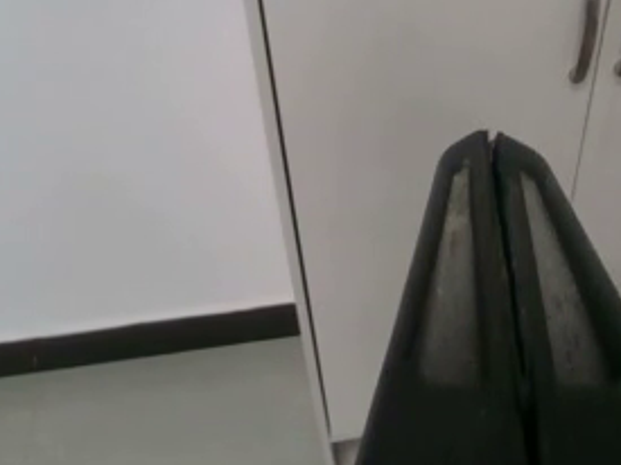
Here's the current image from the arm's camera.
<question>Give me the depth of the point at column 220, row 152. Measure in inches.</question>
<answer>40.8 inches</answer>
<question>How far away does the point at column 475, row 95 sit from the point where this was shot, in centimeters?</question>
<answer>59.9 centimeters</answer>
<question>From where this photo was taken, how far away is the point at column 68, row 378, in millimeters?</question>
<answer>1302 millimeters</answer>
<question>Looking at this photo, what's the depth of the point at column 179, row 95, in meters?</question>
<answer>0.969 meters</answer>
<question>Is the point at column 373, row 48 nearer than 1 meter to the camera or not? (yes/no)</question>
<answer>yes</answer>
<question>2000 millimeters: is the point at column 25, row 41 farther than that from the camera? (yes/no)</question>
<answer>no</answer>
